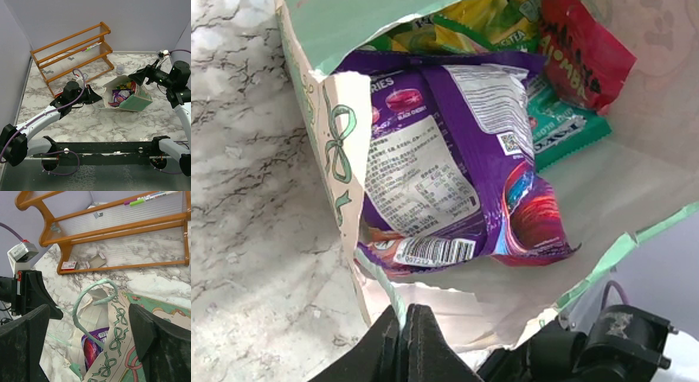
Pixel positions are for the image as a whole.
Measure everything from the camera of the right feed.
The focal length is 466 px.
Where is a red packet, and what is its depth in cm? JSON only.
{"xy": [581, 43], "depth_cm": 26.1}
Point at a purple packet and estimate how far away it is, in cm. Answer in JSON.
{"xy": [448, 162], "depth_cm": 21.7}
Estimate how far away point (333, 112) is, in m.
0.15
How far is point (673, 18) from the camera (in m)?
0.24
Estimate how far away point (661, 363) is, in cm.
43.3
